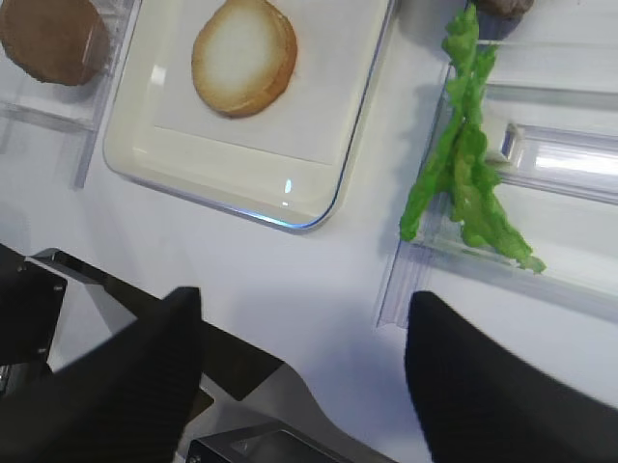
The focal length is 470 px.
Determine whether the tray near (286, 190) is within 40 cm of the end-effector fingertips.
Yes.
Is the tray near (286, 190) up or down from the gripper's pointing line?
Down.
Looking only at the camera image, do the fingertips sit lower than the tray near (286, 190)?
Yes.
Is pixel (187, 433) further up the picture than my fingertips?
No.
